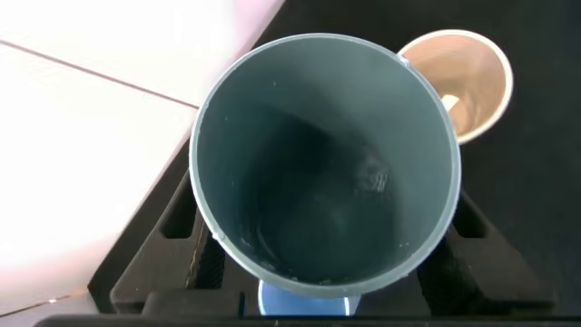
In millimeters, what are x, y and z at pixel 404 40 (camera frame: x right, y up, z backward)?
(122, 125, -298)

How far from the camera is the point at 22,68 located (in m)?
0.274

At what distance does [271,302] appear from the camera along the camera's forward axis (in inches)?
9.73

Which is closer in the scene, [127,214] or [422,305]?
[422,305]

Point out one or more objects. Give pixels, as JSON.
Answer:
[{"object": "teal cup", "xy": [323, 159]}]

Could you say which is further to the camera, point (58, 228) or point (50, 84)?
point (58, 228)

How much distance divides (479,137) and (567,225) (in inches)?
3.68

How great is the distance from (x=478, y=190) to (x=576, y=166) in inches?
2.70

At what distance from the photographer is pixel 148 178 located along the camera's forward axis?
45.8 centimetres

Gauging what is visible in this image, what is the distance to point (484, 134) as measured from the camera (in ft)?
0.857

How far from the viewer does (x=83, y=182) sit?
39.2 cm

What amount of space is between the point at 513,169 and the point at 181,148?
41.8cm

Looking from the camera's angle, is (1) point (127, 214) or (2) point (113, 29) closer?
(2) point (113, 29)

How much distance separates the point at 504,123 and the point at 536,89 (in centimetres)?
3.6

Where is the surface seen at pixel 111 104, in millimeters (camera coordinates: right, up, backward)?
(-207, 69, -347)

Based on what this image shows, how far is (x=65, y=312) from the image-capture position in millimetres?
485

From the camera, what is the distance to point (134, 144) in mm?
405

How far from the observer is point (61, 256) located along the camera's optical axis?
17.68 inches
